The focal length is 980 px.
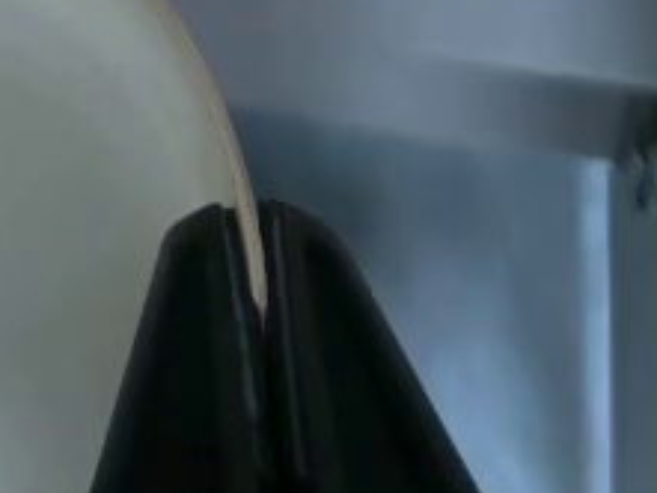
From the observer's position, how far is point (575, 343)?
2.990ft

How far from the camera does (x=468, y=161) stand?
90.4 cm

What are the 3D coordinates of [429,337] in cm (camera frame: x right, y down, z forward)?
(9.0, 8.4, 92.3)

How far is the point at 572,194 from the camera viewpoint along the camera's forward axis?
896mm

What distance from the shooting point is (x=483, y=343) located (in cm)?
92.1

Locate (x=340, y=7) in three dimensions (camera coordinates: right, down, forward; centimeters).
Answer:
(0.5, -13.2, 54.6)

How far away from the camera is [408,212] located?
36.14 inches

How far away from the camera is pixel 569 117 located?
0.799 meters

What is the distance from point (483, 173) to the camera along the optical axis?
903 millimetres

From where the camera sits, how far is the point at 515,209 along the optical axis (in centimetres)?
90.4

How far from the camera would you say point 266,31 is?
554 millimetres

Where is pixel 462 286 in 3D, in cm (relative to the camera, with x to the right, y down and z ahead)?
(11.9, 3.7, 91.7)
